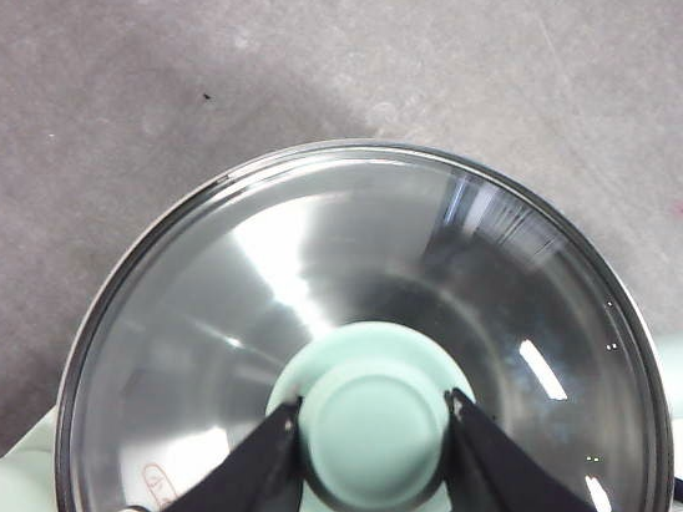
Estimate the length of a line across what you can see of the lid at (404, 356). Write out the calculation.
Real size ≈ 15.6 cm
Edge pixels: (71, 356), (652, 356)
Size in pixels = 652 - 71 = 581 px
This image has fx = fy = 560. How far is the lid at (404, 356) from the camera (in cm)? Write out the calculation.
Distance from the camera = focal length · real size / size in pixels = 560 · 15.6 / 581 = 15.0 cm
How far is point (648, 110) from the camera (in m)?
0.328
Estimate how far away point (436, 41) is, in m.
0.333
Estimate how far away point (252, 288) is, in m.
0.161
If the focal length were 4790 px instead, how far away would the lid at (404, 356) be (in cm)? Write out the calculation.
Distance from the camera = focal length · real size / size in pixels = 4790 · 15.6 / 581 = 128.6 cm
